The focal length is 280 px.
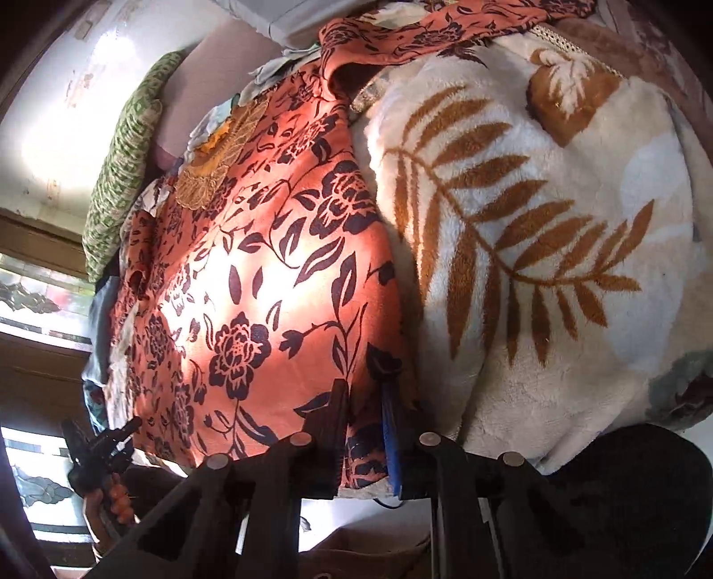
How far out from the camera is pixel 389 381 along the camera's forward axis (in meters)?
0.12

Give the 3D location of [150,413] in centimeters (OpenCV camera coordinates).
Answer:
(-30.7, 14.5, 29.4)

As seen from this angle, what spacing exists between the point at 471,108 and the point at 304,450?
16.7 centimetres

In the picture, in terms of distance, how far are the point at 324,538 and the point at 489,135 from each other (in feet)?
2.94

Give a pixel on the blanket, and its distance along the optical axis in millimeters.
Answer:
[558,248], 104 millimeters

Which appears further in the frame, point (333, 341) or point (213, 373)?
point (213, 373)

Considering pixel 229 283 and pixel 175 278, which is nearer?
pixel 229 283

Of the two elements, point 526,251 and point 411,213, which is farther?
point 411,213

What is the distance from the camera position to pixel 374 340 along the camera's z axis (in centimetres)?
13.4

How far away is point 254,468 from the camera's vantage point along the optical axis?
0.07m

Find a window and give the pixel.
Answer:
(35, 312)

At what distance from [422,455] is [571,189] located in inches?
5.70

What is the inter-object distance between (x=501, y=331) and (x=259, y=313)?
16.5cm

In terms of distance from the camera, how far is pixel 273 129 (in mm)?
289

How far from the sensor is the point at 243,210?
22.7 centimetres

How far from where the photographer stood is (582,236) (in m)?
0.10

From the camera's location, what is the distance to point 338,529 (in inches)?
22.88

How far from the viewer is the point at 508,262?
11.4cm

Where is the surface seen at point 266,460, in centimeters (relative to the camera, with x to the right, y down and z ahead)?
(-2.8, 4.3, 6.9)
